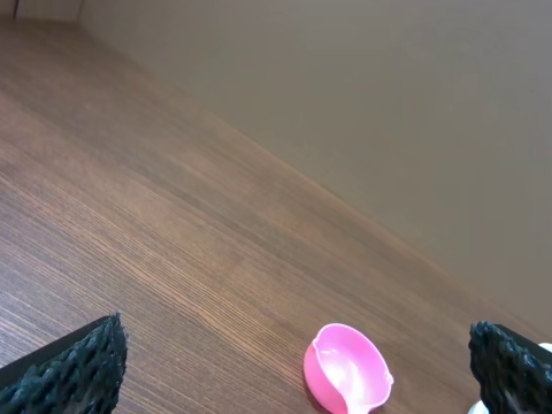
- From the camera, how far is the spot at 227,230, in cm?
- Around 41.2 cm.
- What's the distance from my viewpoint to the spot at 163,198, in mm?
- About 401 mm from the camera.
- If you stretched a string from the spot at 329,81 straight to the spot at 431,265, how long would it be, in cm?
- Around 34.6 cm, point to point.
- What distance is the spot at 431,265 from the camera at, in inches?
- Around 24.1 in.
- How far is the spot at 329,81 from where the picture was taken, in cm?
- The camera is 56.0 cm from the spot at 329,81.
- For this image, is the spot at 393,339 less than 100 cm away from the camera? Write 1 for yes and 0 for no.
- 1
